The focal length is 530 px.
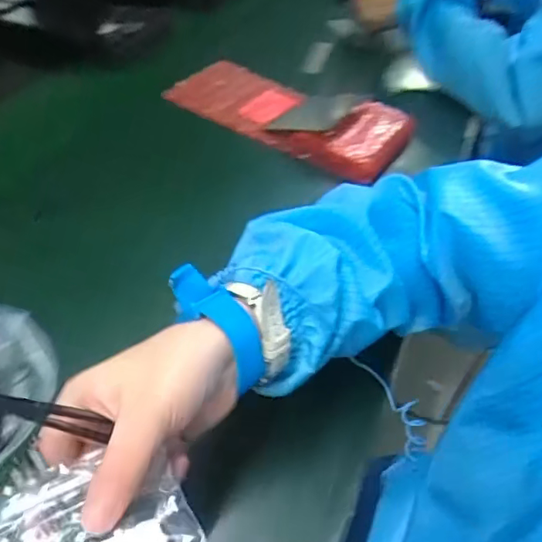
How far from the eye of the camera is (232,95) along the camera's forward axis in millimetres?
657

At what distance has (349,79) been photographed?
853 mm

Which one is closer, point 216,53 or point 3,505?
point 3,505

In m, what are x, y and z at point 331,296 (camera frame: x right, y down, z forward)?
(0.033, 0.014, 0.291)

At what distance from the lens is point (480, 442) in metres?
0.318

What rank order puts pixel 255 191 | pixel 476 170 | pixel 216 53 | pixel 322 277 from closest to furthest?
1. pixel 322 277
2. pixel 476 170
3. pixel 255 191
4. pixel 216 53

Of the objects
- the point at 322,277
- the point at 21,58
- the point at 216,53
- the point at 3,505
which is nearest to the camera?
the point at 3,505

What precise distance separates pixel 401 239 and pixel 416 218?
22 mm

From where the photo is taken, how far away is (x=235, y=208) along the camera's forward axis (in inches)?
27.86

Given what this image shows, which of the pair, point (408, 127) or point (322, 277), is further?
point (408, 127)

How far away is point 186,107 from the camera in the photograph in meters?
0.630

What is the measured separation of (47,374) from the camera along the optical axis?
0.353 meters

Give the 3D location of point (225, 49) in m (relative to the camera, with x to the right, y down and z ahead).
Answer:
(-0.098, -0.479, 1.142)

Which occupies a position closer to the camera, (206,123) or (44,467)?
(44,467)

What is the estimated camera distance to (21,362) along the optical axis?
34.6 centimetres

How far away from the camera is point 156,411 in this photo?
0.747 ft

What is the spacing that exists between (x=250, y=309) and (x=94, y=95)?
20.76 inches

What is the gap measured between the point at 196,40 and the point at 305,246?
0.914 m

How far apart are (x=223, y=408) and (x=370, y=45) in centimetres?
66.6

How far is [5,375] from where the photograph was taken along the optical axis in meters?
0.338

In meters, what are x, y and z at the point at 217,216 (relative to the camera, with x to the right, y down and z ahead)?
(-0.074, -0.075, 0.724)

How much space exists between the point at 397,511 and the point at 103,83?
59.1cm

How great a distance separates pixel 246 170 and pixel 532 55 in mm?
345
